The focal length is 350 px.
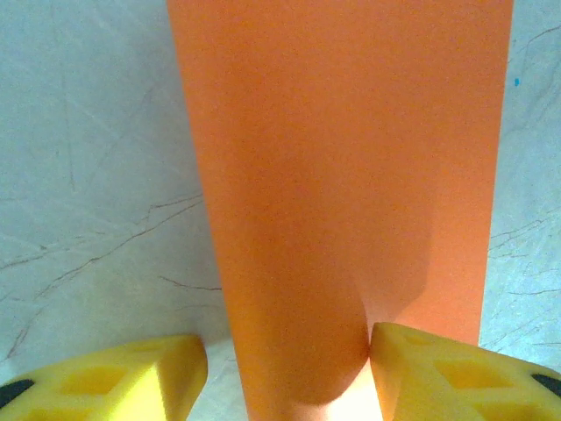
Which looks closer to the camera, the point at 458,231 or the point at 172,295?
the point at 172,295

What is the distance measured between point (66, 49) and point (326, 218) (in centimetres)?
6.5

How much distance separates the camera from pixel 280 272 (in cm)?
8.7

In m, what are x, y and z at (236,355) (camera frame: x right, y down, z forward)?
(-0.011, 0.039, 0.094)

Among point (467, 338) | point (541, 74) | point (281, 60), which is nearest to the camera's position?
point (281, 60)

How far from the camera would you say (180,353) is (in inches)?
3.21

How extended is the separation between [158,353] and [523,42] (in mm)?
121

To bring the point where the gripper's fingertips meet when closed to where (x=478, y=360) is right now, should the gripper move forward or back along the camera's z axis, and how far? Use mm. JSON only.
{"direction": "back", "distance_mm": 23}

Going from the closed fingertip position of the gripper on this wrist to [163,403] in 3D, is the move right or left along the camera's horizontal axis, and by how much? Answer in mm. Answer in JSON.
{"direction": "left", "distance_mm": 25}

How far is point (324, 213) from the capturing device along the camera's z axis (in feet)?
0.283

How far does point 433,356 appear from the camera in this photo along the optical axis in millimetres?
71

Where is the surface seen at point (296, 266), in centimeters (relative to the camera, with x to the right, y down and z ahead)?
(0.5, 1.4, 8.8)

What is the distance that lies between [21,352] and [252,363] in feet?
0.179

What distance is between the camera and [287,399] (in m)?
0.100

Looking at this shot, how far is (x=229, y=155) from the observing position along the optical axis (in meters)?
0.076

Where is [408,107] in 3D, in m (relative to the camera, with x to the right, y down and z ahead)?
(0.034, -0.026, 0.086)

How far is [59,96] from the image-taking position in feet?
0.211

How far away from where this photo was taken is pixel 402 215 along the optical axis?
0.094 meters

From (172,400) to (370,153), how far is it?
0.250 feet

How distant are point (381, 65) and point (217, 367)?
0.289 ft

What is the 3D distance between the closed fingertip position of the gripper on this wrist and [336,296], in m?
0.020

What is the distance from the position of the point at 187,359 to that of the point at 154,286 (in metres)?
0.020

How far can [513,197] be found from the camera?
0.108 metres

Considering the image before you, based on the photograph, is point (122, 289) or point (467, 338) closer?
point (122, 289)

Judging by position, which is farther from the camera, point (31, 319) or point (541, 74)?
point (541, 74)

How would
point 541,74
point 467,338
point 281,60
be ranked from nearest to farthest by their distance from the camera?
1. point 281,60
2. point 541,74
3. point 467,338

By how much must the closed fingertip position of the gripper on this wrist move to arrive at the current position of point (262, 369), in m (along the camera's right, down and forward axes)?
(-0.004, 0.009, 0.003)
